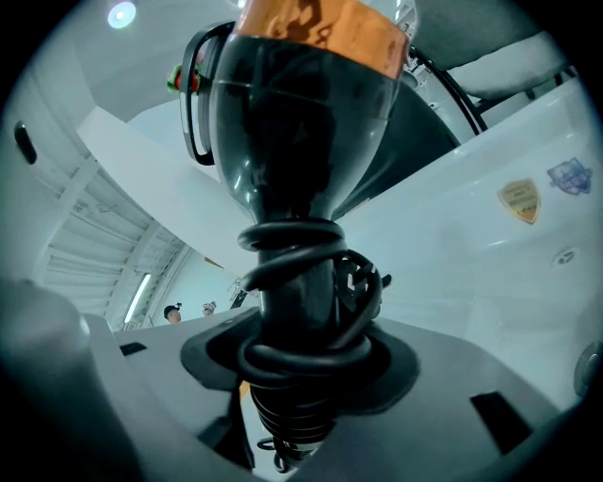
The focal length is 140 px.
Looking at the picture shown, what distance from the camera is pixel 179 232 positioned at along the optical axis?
412 millimetres

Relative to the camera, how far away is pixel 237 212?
484mm

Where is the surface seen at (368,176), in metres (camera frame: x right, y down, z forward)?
(0.163, -0.152, 0.309)

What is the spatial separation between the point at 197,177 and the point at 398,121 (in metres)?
0.629

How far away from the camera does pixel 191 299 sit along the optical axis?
10.318 ft

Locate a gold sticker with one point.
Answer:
(517, 200)

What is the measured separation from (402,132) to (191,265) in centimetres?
453.1

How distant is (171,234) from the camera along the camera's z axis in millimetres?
2736

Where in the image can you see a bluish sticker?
(571, 174)

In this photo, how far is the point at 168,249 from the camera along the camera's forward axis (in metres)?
2.875

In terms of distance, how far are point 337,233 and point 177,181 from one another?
2.070 ft

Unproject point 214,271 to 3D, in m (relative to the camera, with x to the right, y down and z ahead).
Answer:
(-2.325, 0.860, 3.424)

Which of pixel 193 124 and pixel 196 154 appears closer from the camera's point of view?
pixel 193 124

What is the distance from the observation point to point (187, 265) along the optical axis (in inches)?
128.64

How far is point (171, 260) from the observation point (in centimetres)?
308.1

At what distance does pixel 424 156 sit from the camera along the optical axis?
21.8cm

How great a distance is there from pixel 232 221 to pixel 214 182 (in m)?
0.172
